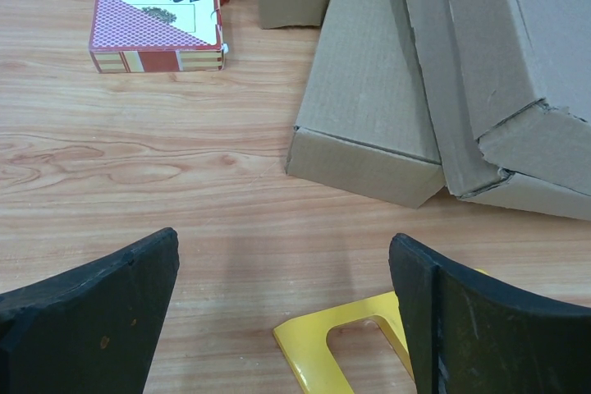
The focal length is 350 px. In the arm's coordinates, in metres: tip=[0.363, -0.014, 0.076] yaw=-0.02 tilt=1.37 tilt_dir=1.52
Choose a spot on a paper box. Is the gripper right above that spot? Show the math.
Paper box: pixel (534, 63)
Spot straight below the gripper: (275, 277)
Offset right in the picture ≈ 0.092 m
Offset up in the picture ≈ 0.054 m
Picture right, in the arm's axes = (cos(yaw), sin(yaw)) = (cos(-0.02), sin(-0.02)) = (1.000, -0.020)
Picture up, in the arm's axes = (-sin(yaw), cos(yaw)) = (0.020, 1.000)
Move = offset right × picture right + offset up × picture up = 0.092 × (1.000, -0.020) + 0.054 × (0.020, 1.000) = (0.093, 0.052) m
New position = tip + move = (0.363, -0.014) + (0.093, 0.052) = (0.456, 0.038) m
Distance to move = √(0.093² + 0.052²) = 0.107 m
Lined up (within 0.02 m)? 0.107 ≥ 0.02, so no
